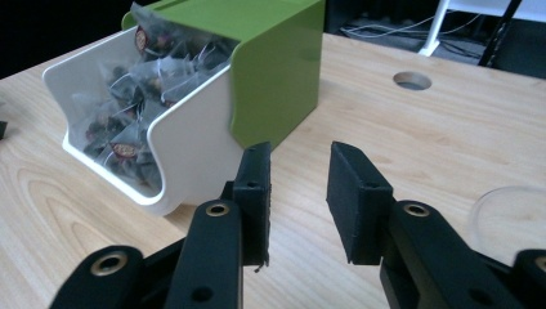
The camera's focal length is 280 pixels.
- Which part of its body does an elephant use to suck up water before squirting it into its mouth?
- An elephant uses its trunk to suck up water.
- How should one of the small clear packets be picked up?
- Gently, with a light pinch
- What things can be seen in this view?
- There is a green and white container filled with clear packets, a round transparent object, black gripper fingers and a wooden table with a hole in it.
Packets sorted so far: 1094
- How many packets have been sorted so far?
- 1094 packets
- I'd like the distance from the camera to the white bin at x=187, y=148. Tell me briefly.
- About 19.5 cm from the camera.
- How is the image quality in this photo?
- The picture is a bit soft and grainy, but the main objects are easy to make out.
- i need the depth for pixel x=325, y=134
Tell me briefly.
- I'd estimate 31.6 cm.
